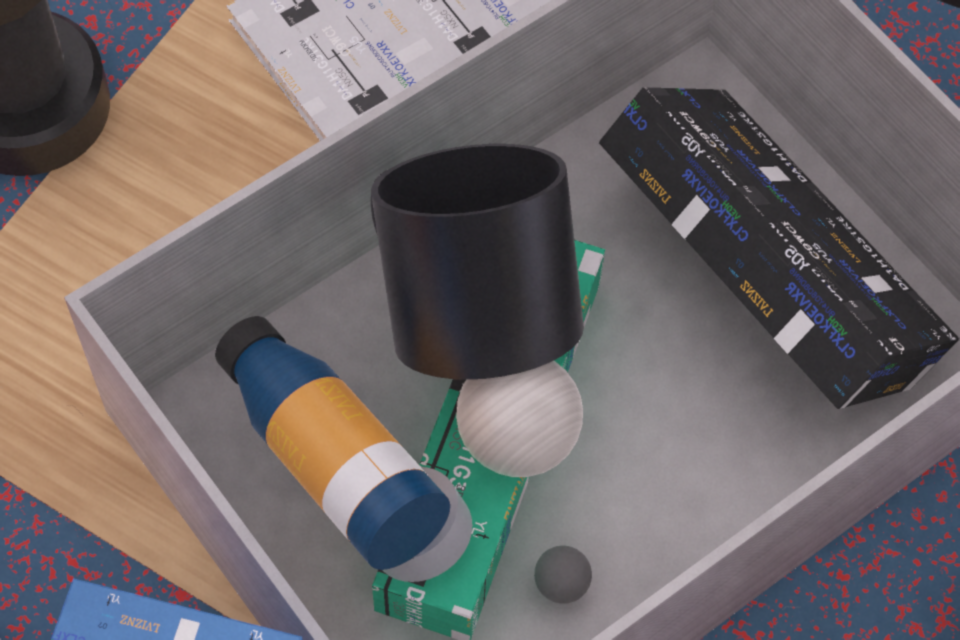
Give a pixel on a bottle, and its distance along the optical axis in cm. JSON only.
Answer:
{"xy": [333, 445], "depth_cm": 84.6}

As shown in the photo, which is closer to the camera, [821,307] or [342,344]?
[821,307]

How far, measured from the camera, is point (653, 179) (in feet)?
3.126

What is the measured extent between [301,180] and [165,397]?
0.139 meters

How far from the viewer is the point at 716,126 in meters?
0.972

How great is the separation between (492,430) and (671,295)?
168 millimetres

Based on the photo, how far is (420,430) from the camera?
3.148ft

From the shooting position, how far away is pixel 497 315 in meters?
0.852

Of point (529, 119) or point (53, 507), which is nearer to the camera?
point (53, 507)

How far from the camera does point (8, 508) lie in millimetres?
943

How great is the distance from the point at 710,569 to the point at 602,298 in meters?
0.217

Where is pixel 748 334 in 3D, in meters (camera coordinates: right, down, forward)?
(0.133, 0.007, 0.986)

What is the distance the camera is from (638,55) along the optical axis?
1029 mm

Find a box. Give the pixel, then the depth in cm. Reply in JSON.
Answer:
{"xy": [778, 243], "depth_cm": 91.7}

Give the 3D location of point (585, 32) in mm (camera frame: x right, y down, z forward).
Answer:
(51, -140, 970)

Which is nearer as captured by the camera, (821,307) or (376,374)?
(821,307)

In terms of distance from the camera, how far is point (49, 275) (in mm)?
997

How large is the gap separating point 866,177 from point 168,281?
1.174 feet

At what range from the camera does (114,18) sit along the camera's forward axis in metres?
1.070
